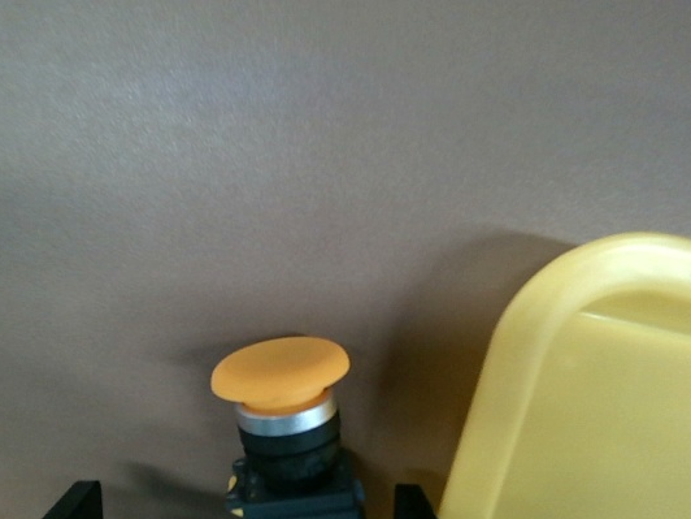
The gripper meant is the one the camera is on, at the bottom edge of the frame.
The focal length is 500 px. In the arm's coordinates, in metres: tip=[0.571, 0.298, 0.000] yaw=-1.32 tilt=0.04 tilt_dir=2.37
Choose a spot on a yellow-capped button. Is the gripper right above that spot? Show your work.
Yellow-capped button: at (279, 376)
Spot straight below the gripper: (254, 497)
Gap right in the image ~ 0.010 m
Gap up in the image ~ 0.047 m
Image right, in the arm's axes = (cos(yaw), sin(yaw)) = (cos(-1.32), sin(-1.32)) = (0.248, -0.969)
Image up, in the arm's axes = (-sin(yaw), cos(yaw)) = (0.969, 0.248)
Move = gap right * image right + gap up * image up = 0.010 * (0.248, -0.969) + 0.047 * (0.969, 0.248) = (0.048, 0.002) m
Goal = tip + move = (0.571, 0.298) + (0.048, 0.002) = (0.619, 0.300) m
Distance to move = sqrt(0.048**2 + 0.002**2) = 0.048 m
Lined up (within 0.02 m)? 0.048 >= 0.02, so no
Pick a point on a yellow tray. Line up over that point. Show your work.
Yellow tray: at (574, 478)
Spot straight below the gripper: (254, 497)
Gap right in the image ~ 0.105 m
Gap up in the image ~ 0.005 m
Image right, in the arm's axes = (cos(yaw), sin(yaw)) = (cos(-1.32), sin(-1.32)) = (0.248, -0.969)
Image up, in the arm's axes = (-sin(yaw), cos(yaw)) = (0.969, 0.248)
Move = gap right * image right + gap up * image up = 0.105 * (0.248, -0.969) + 0.005 * (0.969, 0.248) = (0.031, -0.101) m
Goal = tip + move = (0.571, 0.298) + (0.031, -0.101) = (0.602, 0.197) m
Distance to move = sqrt(0.031**2 + (-0.101)**2) = 0.106 m
Lined up to begin with (within 0.02 m)? 0.106 >= 0.02, so no
